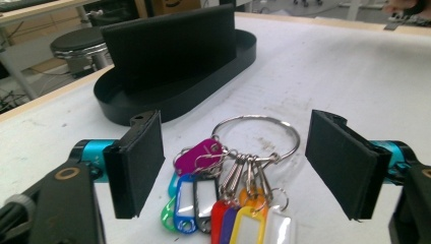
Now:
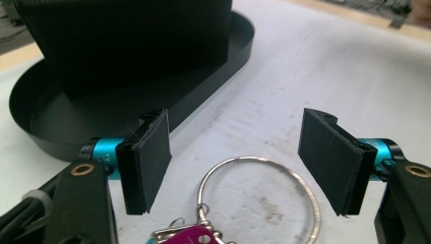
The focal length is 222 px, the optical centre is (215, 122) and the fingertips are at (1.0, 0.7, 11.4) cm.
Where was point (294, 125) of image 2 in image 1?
[288, 97]
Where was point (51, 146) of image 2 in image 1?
[115, 117]
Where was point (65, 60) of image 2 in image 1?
[126, 65]
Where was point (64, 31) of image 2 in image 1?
[126, 46]
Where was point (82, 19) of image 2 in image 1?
[137, 38]
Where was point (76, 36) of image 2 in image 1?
[133, 49]
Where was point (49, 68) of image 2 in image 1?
[116, 72]
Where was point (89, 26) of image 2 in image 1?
[141, 42]
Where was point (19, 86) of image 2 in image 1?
[97, 85]
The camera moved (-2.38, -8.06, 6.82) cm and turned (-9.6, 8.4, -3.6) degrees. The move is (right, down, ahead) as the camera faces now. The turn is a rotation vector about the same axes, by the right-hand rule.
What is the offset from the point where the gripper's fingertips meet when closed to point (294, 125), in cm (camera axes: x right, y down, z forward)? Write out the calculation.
Match in image 1: (288, 97)
Lens distortion: small
With the camera's turn undone = (288, 97) rotated by (9.6, -8.4, 3.6) degrees = (258, 64)
Parallax in y = 64 - 125 = -61 px
Pixels from centre = 64 - 122 = -58 px
Depth = (focal length × move down - pixels from centre × move ahead) / parallax = (222 × (-8.06) - (-58) × 6.82) / (-61) = (-1789.32 - (-395.56)) / (-61) = -1393.76 / (-61) = 22.8 cm
Right of the camera = (x - centre x) × depth / focal length = (294 - 215) × 22.8 / 222 = 8.1 cm
Down from the camera = (y - centre y) × depth / focal length = (125 - 122) × 22.8 / 222 = 0.3 cm
Offset = (right, down, depth) - fingertips = (8.1, 0.3, 22.8) - (1.0, 0.7, 11.4) = (7.1, -0.4, 11.4) cm
Would the fingertips close on that exact spot? no
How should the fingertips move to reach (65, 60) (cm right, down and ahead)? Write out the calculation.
Match in image 1: (126, 65)
Lens distortion: small
With the camera's turn undone = (126, 65) rotated by (9.6, -8.4, 3.6) degrees = (84, 9)
Parallax in y = 9 - 60 = -51 px
Pixels from centre = 9 - 122 = -113 px
Depth = (focal length × move down - pixels from centre × move ahead) / parallax = (222 × (-8.06) - (-113) × 6.82) / (-51) = (-1789.32 - (-770.66)) / (-51) = -1018.66 / (-51) = 20.0 cm
Right of the camera ≈ -13.7 cm
Down from the camera ≈ -5.6 cm
Offset = (right, down, depth) - fingertips = (-13.7, -5.6, 20.0) - (1.0, 0.7, 11.4) = (-14.7, -6.3, 8.6) cm
Would the fingertips close on that exact spot? no
